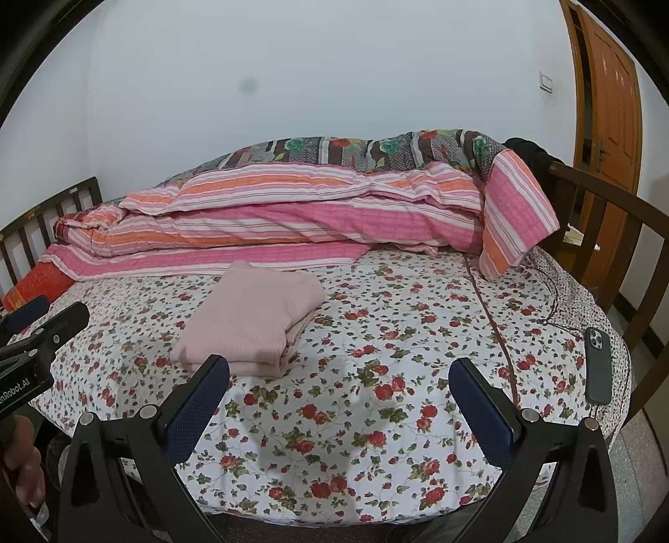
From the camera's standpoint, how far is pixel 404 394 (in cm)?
29.3

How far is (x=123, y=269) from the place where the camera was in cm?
59.4

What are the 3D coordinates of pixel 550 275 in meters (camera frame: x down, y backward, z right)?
(-0.022, -0.486, 0.524)

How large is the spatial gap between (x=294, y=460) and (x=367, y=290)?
341 mm

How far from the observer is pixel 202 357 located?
0.307 m

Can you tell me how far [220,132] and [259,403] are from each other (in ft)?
3.056

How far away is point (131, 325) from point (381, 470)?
1.724 feet

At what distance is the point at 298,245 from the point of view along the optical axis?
25.33 inches

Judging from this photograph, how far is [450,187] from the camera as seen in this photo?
0.568 m

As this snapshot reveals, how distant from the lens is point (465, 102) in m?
0.710

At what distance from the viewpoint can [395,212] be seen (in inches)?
22.96

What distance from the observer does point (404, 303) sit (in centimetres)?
46.5

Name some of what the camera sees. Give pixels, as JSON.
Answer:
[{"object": "dark phone", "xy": [598, 364]}]

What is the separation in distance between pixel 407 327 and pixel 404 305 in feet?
0.232

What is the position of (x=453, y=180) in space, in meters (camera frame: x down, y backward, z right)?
(-0.265, -0.573, 0.290)

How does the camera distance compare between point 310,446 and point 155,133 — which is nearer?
point 310,446

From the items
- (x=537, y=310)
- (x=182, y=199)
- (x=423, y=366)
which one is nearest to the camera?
(x=423, y=366)
